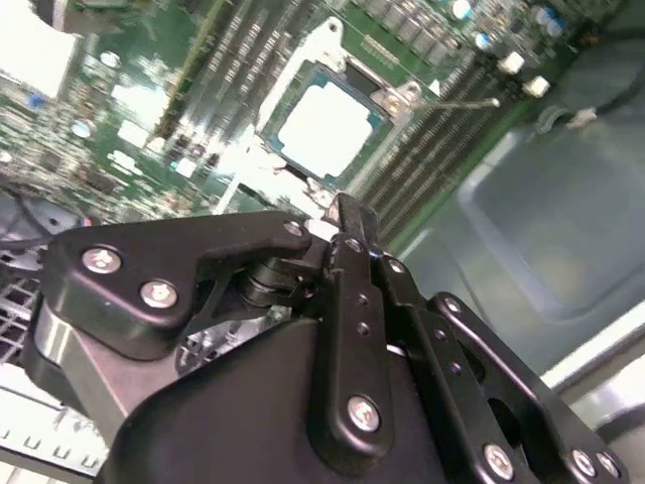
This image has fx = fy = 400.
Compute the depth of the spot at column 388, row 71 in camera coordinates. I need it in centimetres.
22.4cm
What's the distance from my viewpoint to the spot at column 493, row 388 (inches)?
4.0in
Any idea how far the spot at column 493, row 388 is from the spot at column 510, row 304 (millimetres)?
84mm
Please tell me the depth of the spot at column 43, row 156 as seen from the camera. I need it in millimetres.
248mm
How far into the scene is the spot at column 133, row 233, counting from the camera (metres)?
0.079m
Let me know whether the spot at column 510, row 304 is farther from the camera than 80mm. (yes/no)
yes
